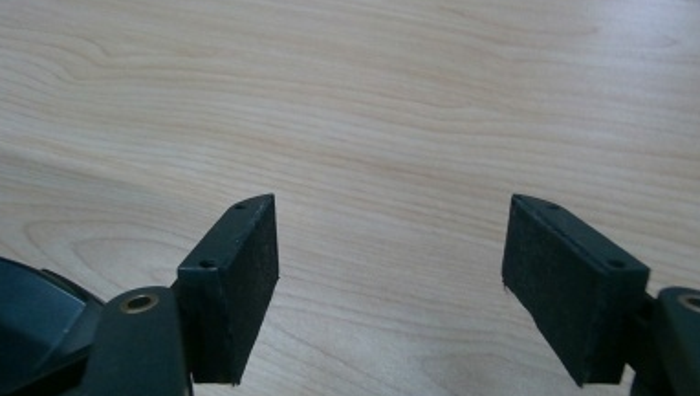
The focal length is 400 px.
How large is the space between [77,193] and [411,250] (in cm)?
15.4

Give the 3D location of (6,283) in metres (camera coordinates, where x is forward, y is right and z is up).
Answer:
(0.142, -0.121, -0.030)

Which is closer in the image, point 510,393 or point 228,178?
point 510,393

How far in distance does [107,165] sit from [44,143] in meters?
0.043

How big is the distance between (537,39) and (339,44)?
119mm

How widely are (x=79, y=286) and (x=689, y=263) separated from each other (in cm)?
22.8

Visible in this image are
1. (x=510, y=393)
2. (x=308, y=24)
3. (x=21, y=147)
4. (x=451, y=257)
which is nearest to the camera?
(x=510, y=393)

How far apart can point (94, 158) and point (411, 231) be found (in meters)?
0.159

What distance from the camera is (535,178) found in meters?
0.173

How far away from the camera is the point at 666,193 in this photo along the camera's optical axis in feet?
0.539

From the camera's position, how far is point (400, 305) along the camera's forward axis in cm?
14.4

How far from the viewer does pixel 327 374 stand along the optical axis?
0.431ft

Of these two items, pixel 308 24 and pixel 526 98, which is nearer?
pixel 526 98

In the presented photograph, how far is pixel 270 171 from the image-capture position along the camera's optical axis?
18.6cm

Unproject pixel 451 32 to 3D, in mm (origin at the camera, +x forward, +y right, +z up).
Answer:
(245, 63, 103)

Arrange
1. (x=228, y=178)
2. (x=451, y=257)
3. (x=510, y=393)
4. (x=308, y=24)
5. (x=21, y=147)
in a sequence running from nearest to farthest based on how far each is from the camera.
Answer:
(x=510, y=393), (x=451, y=257), (x=228, y=178), (x=21, y=147), (x=308, y=24)

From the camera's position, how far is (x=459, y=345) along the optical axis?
134 mm

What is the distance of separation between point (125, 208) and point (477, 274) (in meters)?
0.153

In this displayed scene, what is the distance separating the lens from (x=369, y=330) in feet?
0.456

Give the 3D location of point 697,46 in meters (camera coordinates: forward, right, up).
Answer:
(0.222, 0.199, 0.087)

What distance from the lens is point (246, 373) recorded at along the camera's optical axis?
0.133 metres

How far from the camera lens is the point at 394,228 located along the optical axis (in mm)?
163

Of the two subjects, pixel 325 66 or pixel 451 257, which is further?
pixel 325 66
